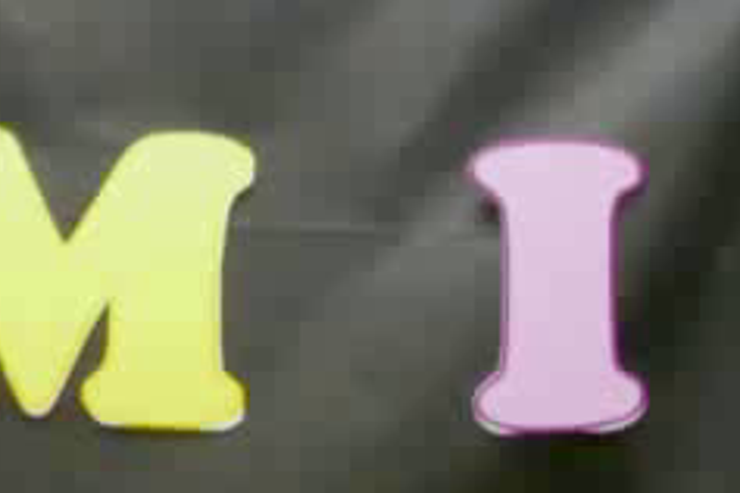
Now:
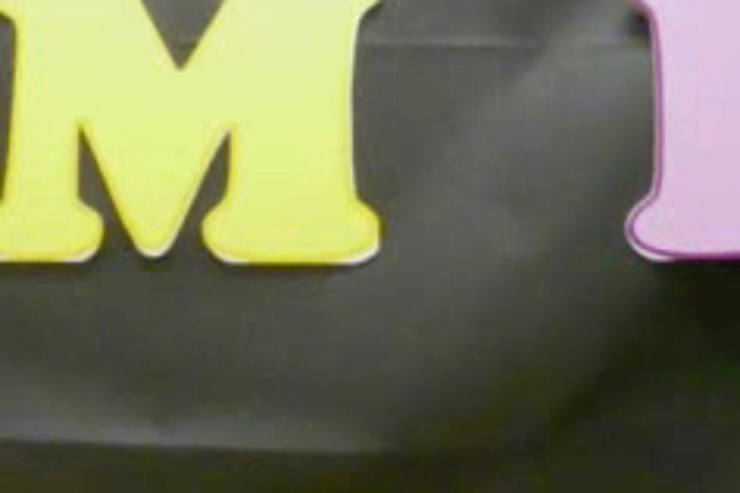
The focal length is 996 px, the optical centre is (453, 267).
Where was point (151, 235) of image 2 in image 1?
[34, 395]
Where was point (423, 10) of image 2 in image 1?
[290, 195]
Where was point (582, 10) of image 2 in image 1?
[439, 198]
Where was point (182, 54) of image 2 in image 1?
[67, 228]
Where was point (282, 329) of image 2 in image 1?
[152, 486]
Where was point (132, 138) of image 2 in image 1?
[19, 305]
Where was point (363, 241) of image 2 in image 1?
[228, 410]
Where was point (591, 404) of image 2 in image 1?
out of view
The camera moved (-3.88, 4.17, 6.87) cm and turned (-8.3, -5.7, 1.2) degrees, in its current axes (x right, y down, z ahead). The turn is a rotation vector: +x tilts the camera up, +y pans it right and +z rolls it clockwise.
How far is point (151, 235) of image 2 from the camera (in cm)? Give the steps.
Match in image 1: (34, 395)
Lens distortion: too large to triangulate
Depth: about 81.0 cm
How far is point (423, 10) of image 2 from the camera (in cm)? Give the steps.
Match in image 1: (290, 195)
Lens distortion: too large to triangulate
Depth: about 82.5 cm
